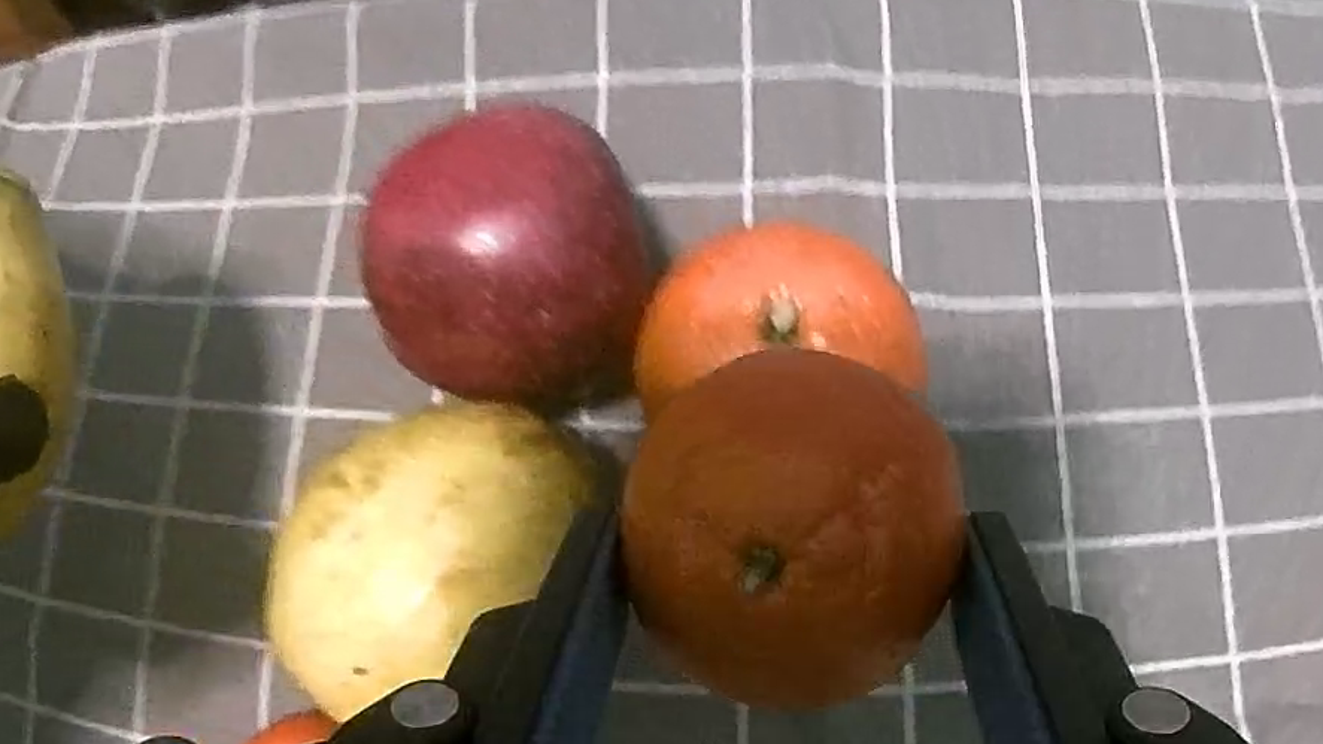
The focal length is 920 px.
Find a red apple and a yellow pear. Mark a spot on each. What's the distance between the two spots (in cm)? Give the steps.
Red apple: at (507, 272), depth ≈ 17.4 cm
Yellow pear: at (422, 550), depth ≈ 15.7 cm
Difference in the image plane ≈ 5.4 cm
Depth difference = 17.4 - 15.7 = 1.7 cm
Distance = √(difference in the image plane² + depth difference²) = √(5.4² + 1.7²) = 5.7 cm
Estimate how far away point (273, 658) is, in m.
0.196
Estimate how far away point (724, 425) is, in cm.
10.4
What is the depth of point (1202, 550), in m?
0.207
